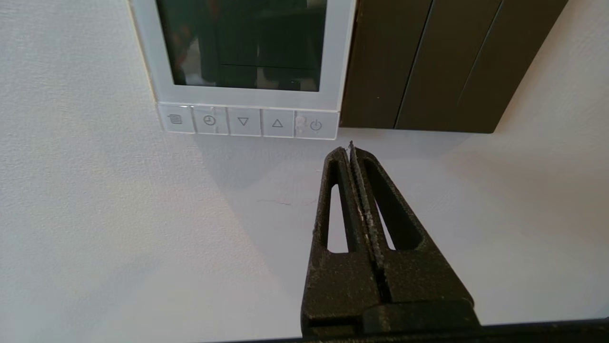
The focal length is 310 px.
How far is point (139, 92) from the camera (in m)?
0.161
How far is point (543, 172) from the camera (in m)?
0.214
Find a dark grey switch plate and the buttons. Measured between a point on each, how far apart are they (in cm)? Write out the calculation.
Dark grey switch plate: pixel (427, 66), depth ≈ 13.8 cm
Buttons: pixel (249, 121), depth ≈ 14.5 cm
Difference in the image plane ≈ 8.5 cm
Depth difference = 14.5 − 13.8 = 0.7 cm
Total distance = √(difference in the image plane² + depth difference²) = √(8.5² + 0.7²) = 8.5 cm
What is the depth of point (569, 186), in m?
0.224
